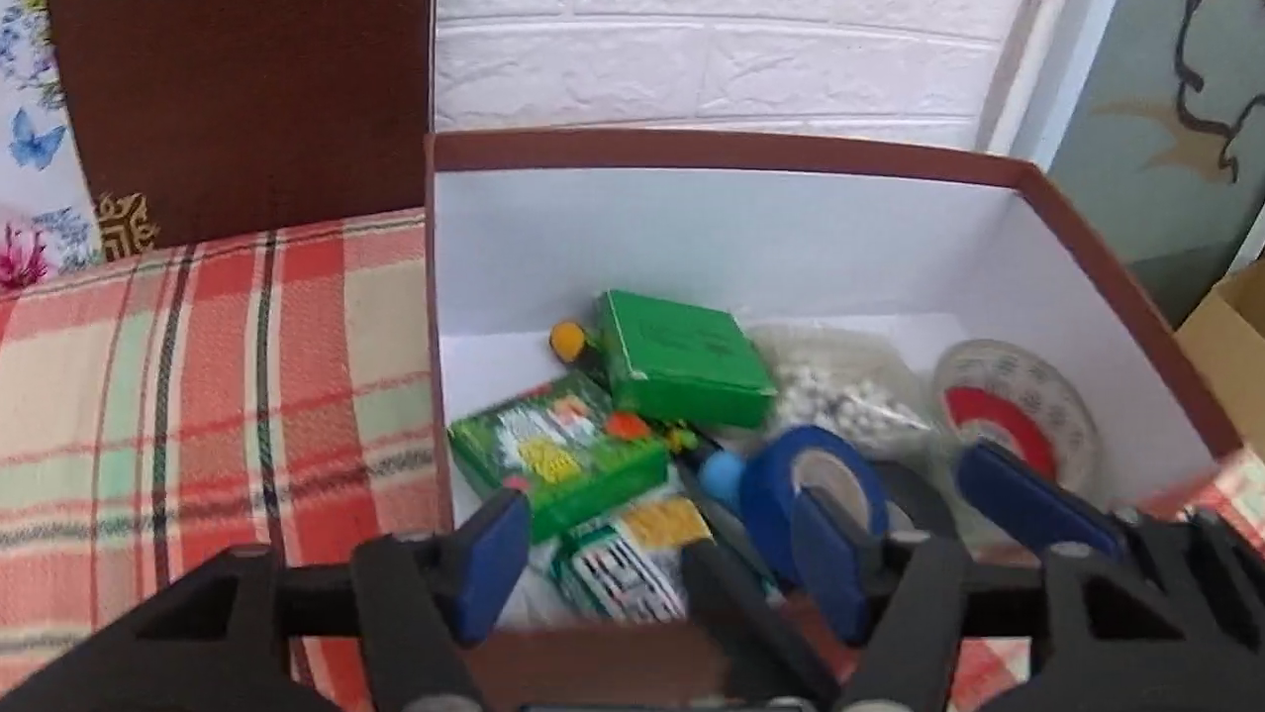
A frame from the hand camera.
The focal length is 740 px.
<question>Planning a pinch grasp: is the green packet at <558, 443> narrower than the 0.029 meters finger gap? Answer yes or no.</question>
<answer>No.</answer>
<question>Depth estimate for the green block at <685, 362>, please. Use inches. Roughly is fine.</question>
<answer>11 inches.</answer>
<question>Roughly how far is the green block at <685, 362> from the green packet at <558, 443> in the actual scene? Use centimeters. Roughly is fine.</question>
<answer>6 centimeters.</answer>
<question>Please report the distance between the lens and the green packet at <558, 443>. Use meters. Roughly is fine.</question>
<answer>0.26 meters.</answer>
